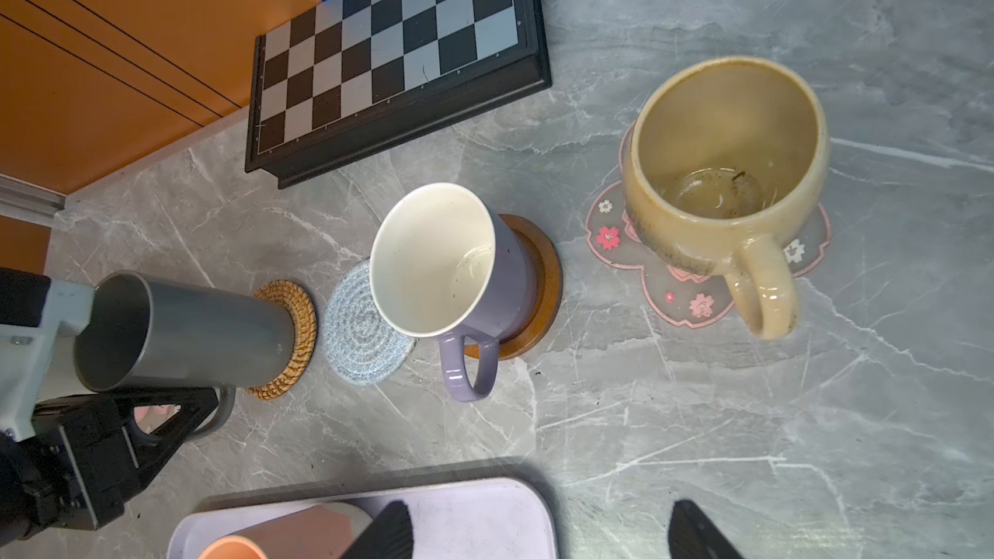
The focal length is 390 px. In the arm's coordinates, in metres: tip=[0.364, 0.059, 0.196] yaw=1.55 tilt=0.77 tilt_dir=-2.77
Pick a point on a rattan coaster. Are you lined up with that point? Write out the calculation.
Rattan coaster: at (304, 327)
Where the gripper would land if lowered straight down: (631, 439)
Offset right in the image ≈ -0.297 m
Offset up in the image ≈ 0.086 m
Image right, in the arm's axes = (cos(yaw), sin(yaw)) = (cos(1.55), sin(1.55)) = (0.021, 1.000)
Image up, in the arm's axes = (-sin(yaw), cos(yaw)) = (-1.000, 0.021)
Move = offset right × image right + offset up × image up = -0.297 × (0.021, 1.000) + 0.086 × (-1.000, 0.021) = (-0.092, -0.295) m
Goal = tip + move = (0.364, 0.059) + (-0.092, -0.295) = (0.272, -0.236) m
Length of the move = √((-0.092)² + (-0.295)²) = 0.309 m
Lined up (within 0.02 m)? 0.309 ≥ 0.02, so no
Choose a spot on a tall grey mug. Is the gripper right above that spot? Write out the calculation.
Tall grey mug: at (186, 331)
Where the gripper would land if lowered straight down: (631, 439)
Offset right in the image ≈ -0.315 m
Offset up in the image ≈ 0.072 m
Image right, in the arm's axes = (cos(yaw), sin(yaw)) = (cos(1.55), sin(1.55)) = (0.021, 1.000)
Image up, in the arm's axes = (-sin(yaw), cos(yaw)) = (-1.000, 0.021)
Move = offset right × image right + offset up × image up = -0.315 × (0.021, 1.000) + 0.072 × (-1.000, 0.021) = (-0.079, -0.313) m
Goal = tip + move = (0.364, 0.059) + (-0.079, -0.313) = (0.285, -0.254) m
Length of the move = √((-0.079)² + (-0.313)²) = 0.323 m
Lined up (within 0.02 m)? 0.323 ≥ 0.02, so no
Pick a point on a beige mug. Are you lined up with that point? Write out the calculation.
Beige mug: at (719, 156)
Where the gripper would land if lowered straight down: (631, 439)
Offset right in the image ≈ 0.071 m
Offset up in the image ≈ 0.169 m
Image right, in the arm's axes = (cos(yaw), sin(yaw)) = (cos(1.55), sin(1.55)) = (0.021, 1.000)
Image up, in the arm's axes = (-sin(yaw), cos(yaw)) = (-1.000, 0.021)
Move = offset right × image right + offset up × image up = 0.071 × (0.021, 1.000) + 0.169 × (-1.000, 0.021) = (-0.168, 0.075) m
Goal = tip + move = (0.364, 0.059) + (-0.168, 0.075) = (0.196, 0.134) m
Length of the move = √((-0.168)² + 0.075²) = 0.184 m
Lined up (within 0.02 m)? 0.184 ≥ 0.02, so no
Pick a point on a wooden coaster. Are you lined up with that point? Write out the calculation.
Wooden coaster: at (542, 297)
Where the gripper would land if lowered straight down: (631, 439)
Offset right in the image ≈ -0.058 m
Offset up in the image ≈ 0.093 m
Image right, in the arm's axes = (cos(yaw), sin(yaw)) = (cos(1.55), sin(1.55)) = (0.021, 1.000)
Image up, in the arm's axes = (-sin(yaw), cos(yaw)) = (-1.000, 0.021)
Move = offset right × image right + offset up × image up = -0.058 × (0.021, 1.000) + 0.093 × (-1.000, 0.021) = (-0.094, -0.056) m
Goal = tip + move = (0.364, 0.059) + (-0.094, -0.056) = (0.270, 0.003) m
Length of the move = √((-0.094)² + (-0.056)²) = 0.109 m
Lined up (within 0.02 m)? 0.109 ≥ 0.02, so no
